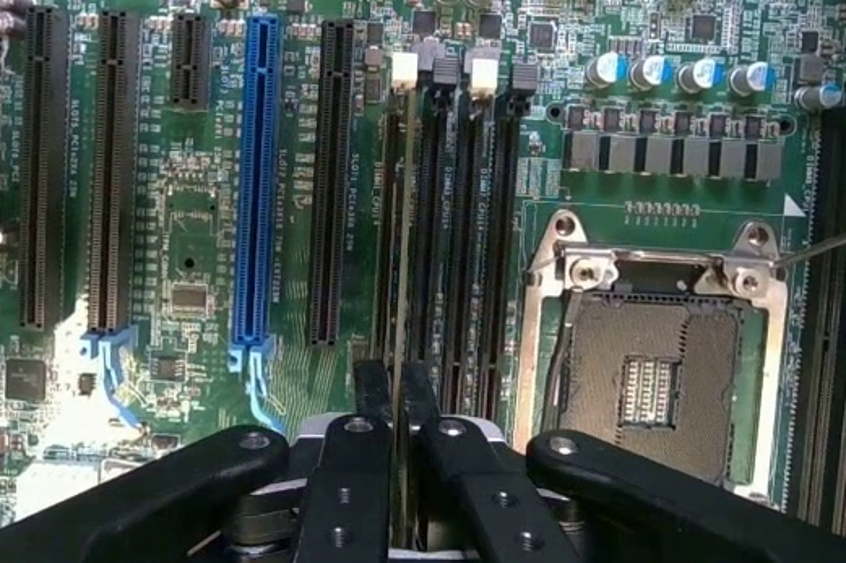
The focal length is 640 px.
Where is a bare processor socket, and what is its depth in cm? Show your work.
Location: (655, 375)
Endpoints: (519, 337), (780, 360)
Size in pixels = √((780 − 519)² + (360 − 337)²) = 262 px
Real size ≈ 7.7 cm
Distance from the camera = focal length × real size ÷ size in pixels = 640 × 7.7 ÷ 262 = 18.8 cm
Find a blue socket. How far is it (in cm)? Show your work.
Location: (252, 182)
Endpoints: (250, 346), (265, 16)
Size in pixels = √((265 − 250)² + (346 − 16)²) = 330 px
Real size ≈ 8.9 cm
Distance from the camera = focal length × real size ÷ size in pixels = 640 × 8.9 ÷ 330 = 17.3 cm
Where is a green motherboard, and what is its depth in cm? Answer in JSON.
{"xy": [169, 279], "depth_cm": 18.4}
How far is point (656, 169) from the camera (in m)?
0.18
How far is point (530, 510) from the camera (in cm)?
8.2
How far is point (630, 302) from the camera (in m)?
0.18
